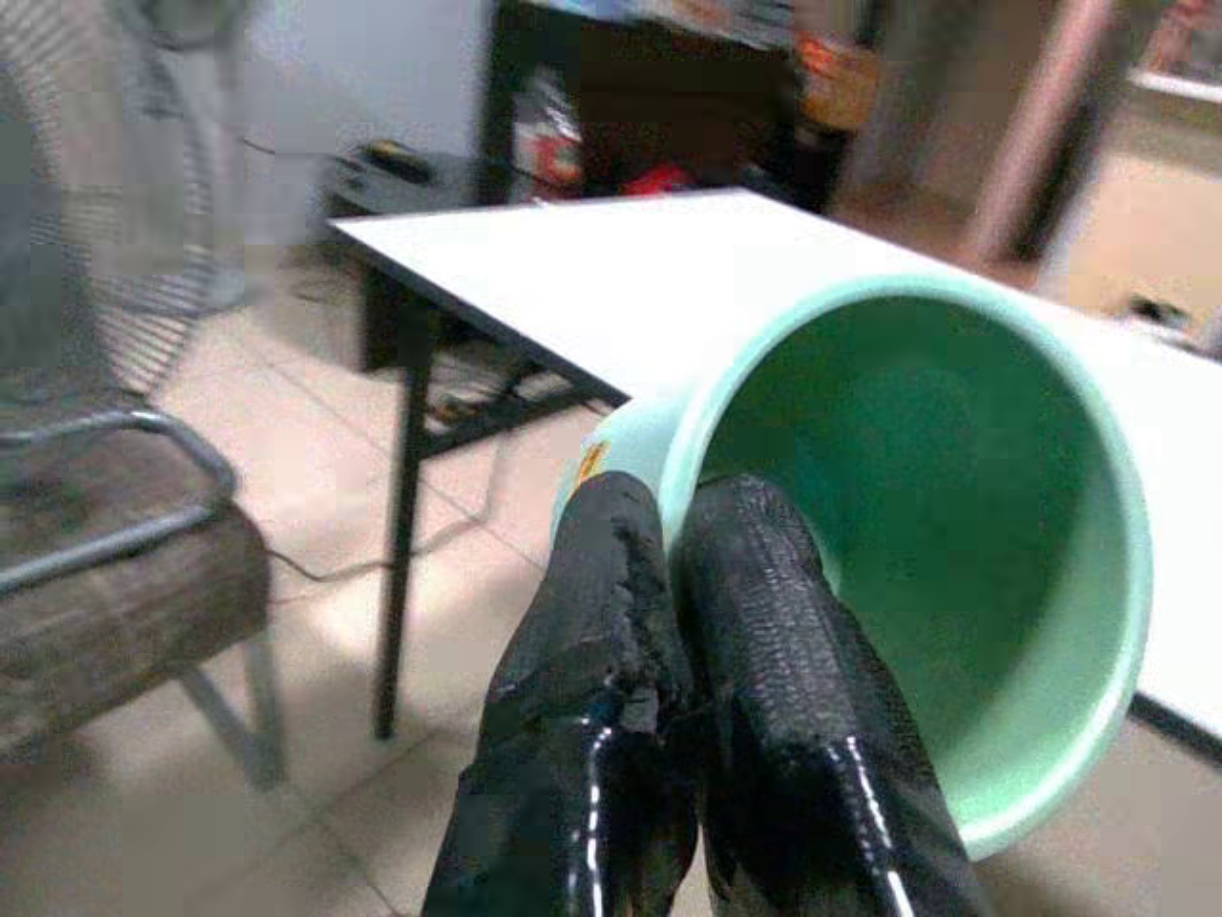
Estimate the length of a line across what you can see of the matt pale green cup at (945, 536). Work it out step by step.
True span ≈ 6.5 cm
Opposite edges: (733, 358), (1132, 693)
Span in the image = sqrt((1132 - 733)^2 + (693 - 358)^2) = 521 px
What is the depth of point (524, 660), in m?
0.063
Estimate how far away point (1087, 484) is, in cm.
10.2
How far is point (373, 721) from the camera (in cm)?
90.3
